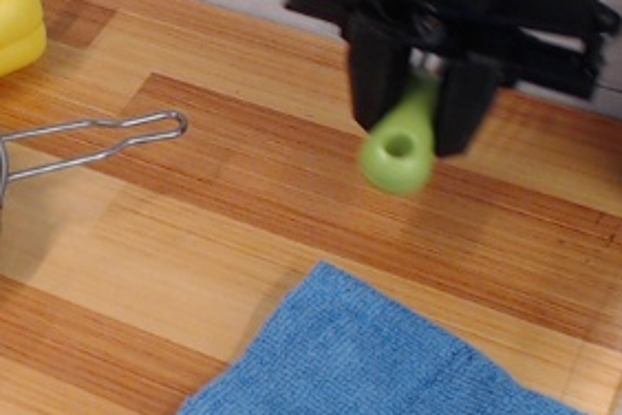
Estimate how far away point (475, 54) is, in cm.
41.3
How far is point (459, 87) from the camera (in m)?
0.421
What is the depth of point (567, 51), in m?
0.412
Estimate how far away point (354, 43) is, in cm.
42.7
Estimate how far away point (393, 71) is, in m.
0.448
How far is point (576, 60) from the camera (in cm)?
40.8
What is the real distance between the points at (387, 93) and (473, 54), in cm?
4.3
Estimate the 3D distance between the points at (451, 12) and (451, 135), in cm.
5.3
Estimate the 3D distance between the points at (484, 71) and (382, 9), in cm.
3.7
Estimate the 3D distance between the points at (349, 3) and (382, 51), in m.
0.019
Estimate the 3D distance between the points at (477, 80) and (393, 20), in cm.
3.2
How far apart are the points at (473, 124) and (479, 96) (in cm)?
1.4
